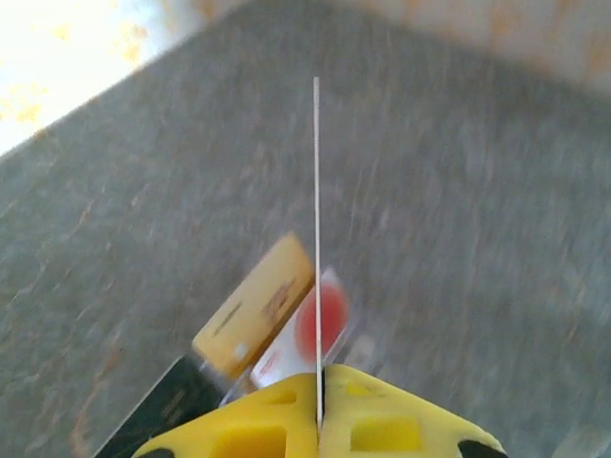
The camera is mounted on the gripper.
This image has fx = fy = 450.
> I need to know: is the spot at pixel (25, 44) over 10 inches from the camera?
yep
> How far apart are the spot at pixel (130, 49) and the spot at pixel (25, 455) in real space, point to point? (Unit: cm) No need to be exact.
45 centimetres
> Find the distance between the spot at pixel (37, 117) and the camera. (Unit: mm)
496 millimetres
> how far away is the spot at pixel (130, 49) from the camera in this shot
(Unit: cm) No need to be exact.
56 centimetres
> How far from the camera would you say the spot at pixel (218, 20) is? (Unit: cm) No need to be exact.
66 centimetres
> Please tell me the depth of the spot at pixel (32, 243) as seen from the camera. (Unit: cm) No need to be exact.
41 centimetres
